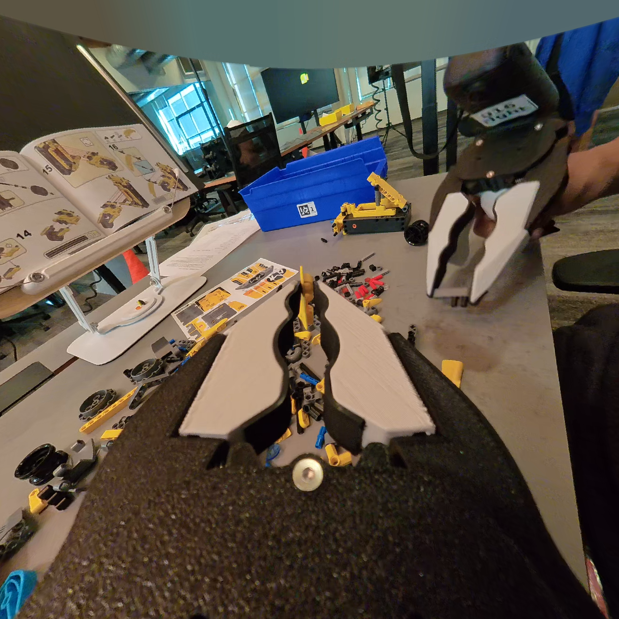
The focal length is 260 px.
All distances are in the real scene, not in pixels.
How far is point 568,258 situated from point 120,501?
0.546m

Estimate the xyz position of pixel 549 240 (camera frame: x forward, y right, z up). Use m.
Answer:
(1.402, 1.298, 0.375)

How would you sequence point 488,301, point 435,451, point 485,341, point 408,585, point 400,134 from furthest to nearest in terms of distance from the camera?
point 400,134 → point 488,301 → point 485,341 → point 435,451 → point 408,585

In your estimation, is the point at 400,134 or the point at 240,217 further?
the point at 400,134

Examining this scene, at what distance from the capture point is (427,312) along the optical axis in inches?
10.45

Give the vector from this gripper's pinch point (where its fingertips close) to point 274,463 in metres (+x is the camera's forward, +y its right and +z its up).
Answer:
(0.041, -0.026, -0.129)

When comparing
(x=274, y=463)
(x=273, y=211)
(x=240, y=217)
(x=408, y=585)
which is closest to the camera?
(x=408, y=585)

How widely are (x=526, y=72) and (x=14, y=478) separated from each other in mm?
561

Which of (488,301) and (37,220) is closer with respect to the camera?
(488,301)

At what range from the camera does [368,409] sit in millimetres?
69

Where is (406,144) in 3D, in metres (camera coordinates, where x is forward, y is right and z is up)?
(4.220, 1.579, 2.685)

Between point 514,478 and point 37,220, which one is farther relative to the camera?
point 37,220

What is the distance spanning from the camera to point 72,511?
213 mm

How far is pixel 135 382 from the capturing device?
305 millimetres

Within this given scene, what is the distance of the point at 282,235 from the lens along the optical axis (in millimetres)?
577

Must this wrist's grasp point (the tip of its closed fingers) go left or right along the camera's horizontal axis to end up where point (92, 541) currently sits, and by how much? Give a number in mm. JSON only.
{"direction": "left", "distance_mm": 38}

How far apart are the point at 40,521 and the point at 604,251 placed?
699mm

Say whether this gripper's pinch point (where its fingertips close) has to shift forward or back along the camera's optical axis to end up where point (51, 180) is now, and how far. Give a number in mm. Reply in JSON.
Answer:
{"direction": "forward", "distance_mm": 176}

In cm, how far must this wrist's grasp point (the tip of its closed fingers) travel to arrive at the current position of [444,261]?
16.0

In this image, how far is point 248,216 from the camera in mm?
786

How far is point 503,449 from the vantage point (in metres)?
0.060

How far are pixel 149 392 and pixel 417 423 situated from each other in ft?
1.045

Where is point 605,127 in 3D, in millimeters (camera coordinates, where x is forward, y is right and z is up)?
(2380, 2711, 1665)

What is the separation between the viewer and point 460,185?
9.74 inches

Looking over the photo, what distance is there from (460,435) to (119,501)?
7.6 cm

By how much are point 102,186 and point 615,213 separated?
225.3cm

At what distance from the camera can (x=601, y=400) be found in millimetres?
206
